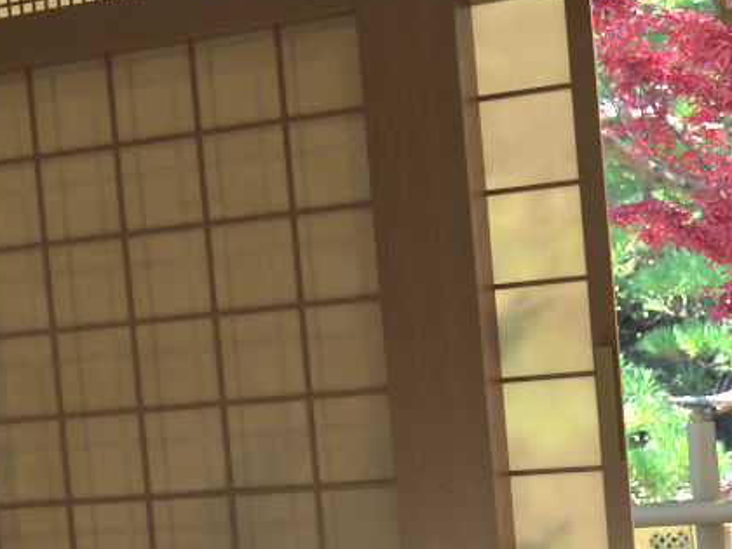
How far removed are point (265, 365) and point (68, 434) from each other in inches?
25.4

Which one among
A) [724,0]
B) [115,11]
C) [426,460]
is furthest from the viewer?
[115,11]

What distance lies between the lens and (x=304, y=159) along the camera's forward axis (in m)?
4.22

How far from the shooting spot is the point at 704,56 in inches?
260

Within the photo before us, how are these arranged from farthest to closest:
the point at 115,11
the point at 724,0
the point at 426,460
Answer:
1. the point at 115,11
2. the point at 426,460
3. the point at 724,0

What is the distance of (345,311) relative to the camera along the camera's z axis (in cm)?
417

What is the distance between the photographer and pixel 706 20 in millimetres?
6268

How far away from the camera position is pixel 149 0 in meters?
4.26

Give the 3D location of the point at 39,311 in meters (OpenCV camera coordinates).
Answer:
(-0.95, 0.10, 4.45)

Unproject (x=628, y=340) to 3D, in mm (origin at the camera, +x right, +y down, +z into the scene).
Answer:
(1677, 430, 10007)

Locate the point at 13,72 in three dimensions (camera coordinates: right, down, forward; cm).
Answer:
(-102, -58, 447)

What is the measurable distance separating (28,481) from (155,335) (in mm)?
596

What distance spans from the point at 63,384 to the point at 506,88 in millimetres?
1499

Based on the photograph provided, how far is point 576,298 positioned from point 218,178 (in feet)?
3.38

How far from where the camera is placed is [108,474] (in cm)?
437

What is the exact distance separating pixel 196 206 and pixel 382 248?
59 cm

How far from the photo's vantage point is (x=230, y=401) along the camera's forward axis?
4.25 metres

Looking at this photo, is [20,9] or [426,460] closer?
[426,460]

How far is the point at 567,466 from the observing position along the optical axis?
4.09m

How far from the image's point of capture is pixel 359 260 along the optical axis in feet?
13.6

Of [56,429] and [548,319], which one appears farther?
[56,429]

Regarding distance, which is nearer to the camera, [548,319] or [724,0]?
[724,0]

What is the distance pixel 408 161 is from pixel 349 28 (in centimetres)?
42
